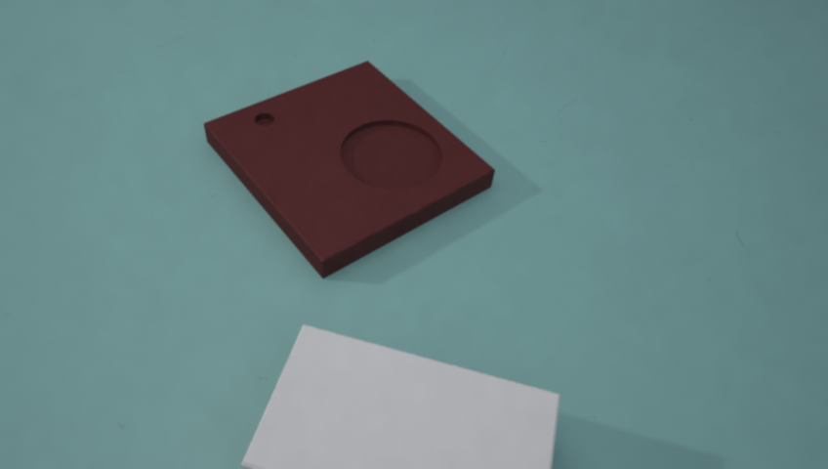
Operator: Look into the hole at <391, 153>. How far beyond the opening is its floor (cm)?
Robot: 0.3
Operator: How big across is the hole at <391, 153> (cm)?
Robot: 4.7
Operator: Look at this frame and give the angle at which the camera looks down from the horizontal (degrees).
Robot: 49
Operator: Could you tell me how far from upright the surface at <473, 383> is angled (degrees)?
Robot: 90
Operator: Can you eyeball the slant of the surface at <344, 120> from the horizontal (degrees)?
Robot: 0
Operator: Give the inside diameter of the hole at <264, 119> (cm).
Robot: 0.9
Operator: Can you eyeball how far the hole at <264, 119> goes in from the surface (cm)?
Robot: 0.4
